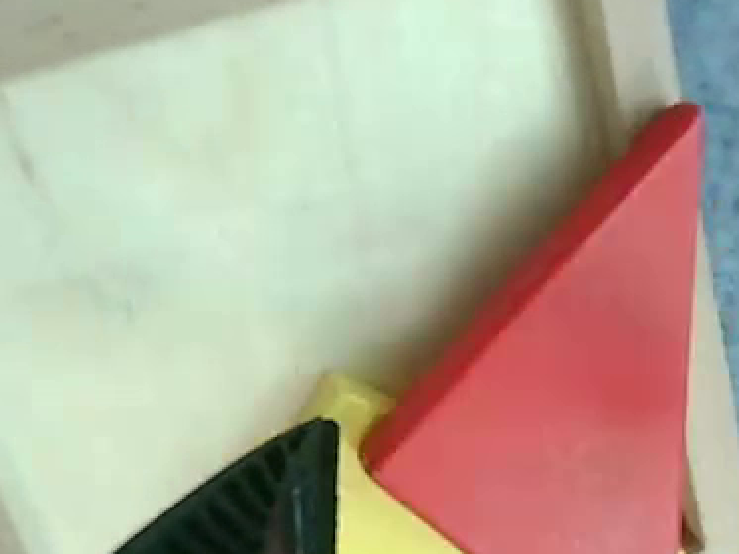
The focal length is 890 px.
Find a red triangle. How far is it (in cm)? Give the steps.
Location: (559, 418)
Opposite edges: (405, 393), (686, 407)
Span in the image = √((686 − 405)² + (407 − 393)²) = 281 px
Actual span ≈ 4.1 cm
Depth = focal length × actual span ÷ span in the image = 890 × 4.1 ÷ 281 = 13.0 cm
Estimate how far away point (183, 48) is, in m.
0.117
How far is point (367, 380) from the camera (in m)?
0.135
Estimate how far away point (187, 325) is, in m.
0.127
